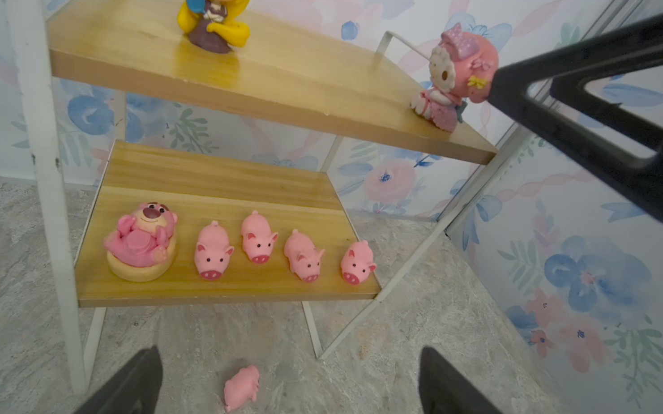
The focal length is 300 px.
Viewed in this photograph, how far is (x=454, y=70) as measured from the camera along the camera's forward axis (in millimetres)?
205

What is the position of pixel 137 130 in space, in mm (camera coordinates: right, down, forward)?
(-317, -117, 442)

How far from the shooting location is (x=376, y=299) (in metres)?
0.343

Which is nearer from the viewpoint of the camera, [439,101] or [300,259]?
[439,101]

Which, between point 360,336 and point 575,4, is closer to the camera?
point 360,336

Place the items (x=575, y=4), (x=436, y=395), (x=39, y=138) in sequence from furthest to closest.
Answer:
(x=575, y=4)
(x=39, y=138)
(x=436, y=395)

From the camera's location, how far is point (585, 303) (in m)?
0.656

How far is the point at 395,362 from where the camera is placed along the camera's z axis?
1.611 feet

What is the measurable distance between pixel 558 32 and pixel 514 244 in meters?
0.416

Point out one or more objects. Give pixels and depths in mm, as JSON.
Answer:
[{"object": "shelves", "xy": [282, 68], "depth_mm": 194}, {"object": "small pink pig", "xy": [243, 387], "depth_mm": 339}]

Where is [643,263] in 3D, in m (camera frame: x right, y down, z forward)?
(0.515, 0.085, 0.594)

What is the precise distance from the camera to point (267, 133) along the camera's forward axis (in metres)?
0.539

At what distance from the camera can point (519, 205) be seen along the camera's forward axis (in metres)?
0.762

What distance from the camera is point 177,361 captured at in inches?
13.63

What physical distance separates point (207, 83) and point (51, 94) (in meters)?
0.065

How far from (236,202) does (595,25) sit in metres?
0.745

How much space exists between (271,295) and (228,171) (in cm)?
16.7

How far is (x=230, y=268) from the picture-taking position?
27.7cm
